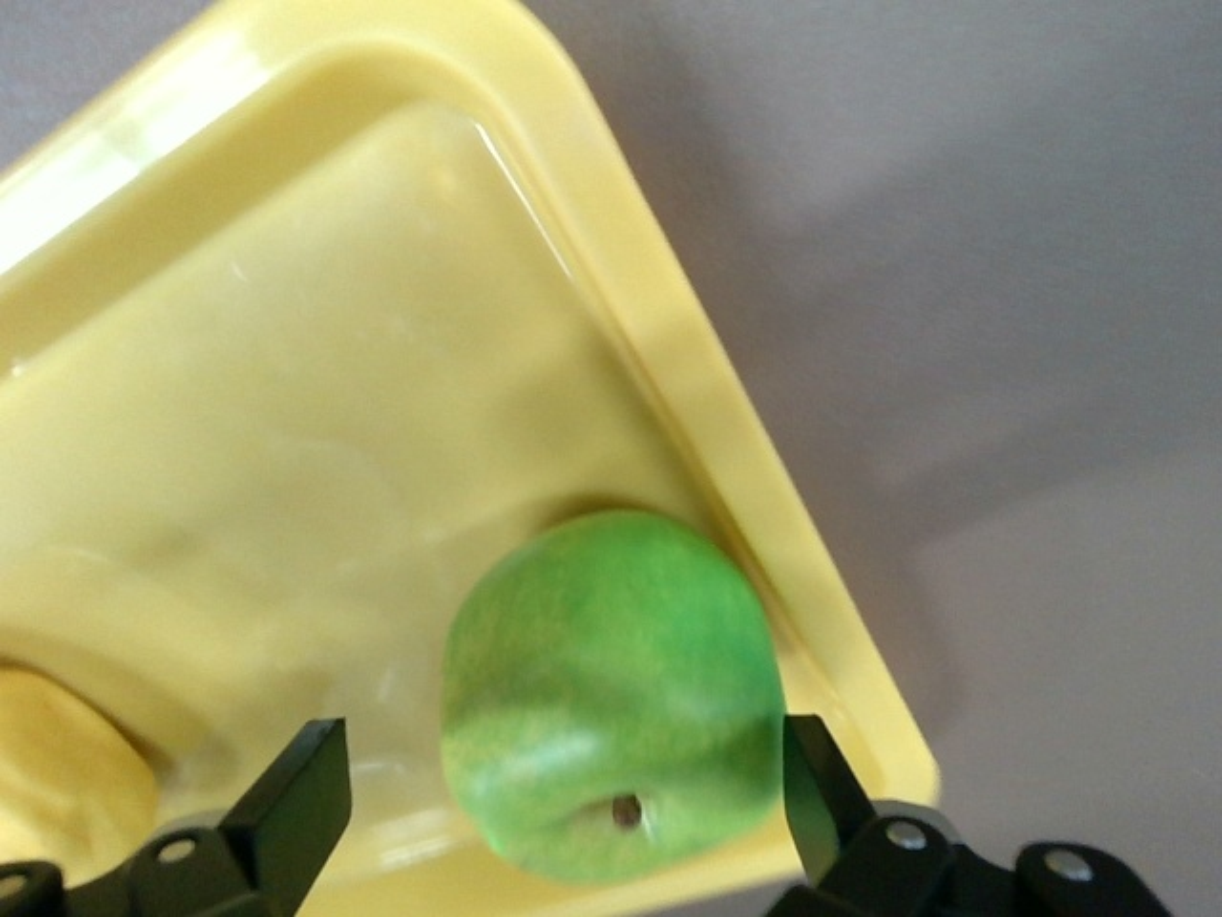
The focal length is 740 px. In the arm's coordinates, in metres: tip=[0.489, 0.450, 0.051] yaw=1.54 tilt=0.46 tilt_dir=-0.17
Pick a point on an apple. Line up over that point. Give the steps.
Apple: pixel (611, 717)
Spot straight below the gripper: (566, 730)
Gap right in the image: about 0.011 m
Gap up in the image: about 0.020 m
Image right, in the arm's axes = (cos(yaw), sin(yaw)) = (cos(1.54), sin(1.54)) = (0.031, 1.000)
Image up, in the arm's axes = (-sin(yaw), cos(yaw)) = (-1.000, 0.031)
Move = gap right * image right + gap up * image up = 0.011 * (0.031, 1.000) + 0.020 * (-1.000, 0.031) = (-0.020, 0.012) m
New position = tip + move = (0.489, 0.450) + (-0.020, 0.012) = (0.469, 0.462) m
Length of the move = sqrt((-0.020)^2 + 0.012^2) = 0.023 m
Lined up already (within 0.02 m)? 0.023 >= 0.02, so no
